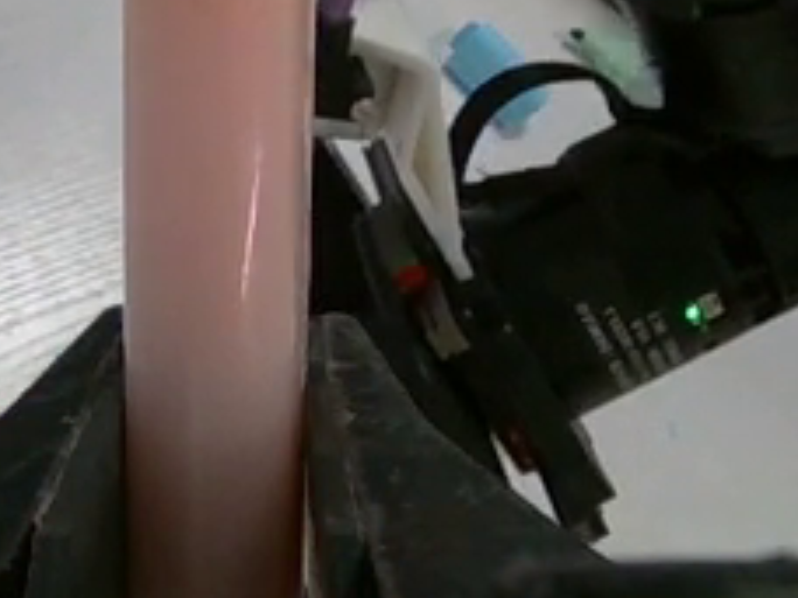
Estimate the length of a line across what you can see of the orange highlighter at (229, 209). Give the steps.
True span ~ 1.4 cm
Opposite edges: (124, 209), (306, 209)
Span in the image = 306 - 124 = 182 px
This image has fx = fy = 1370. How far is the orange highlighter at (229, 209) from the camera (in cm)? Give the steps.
Depth = focal length * true span / span in the image = 1370 * 1.4 / 182 = 10.5 cm
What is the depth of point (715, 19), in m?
0.25
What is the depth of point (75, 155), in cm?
46.2
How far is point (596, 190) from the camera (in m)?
0.31
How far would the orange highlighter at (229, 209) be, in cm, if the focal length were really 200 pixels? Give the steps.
Depth = focal length * true span / span in the image = 200 * 1.4 / 182 = 1.5 cm
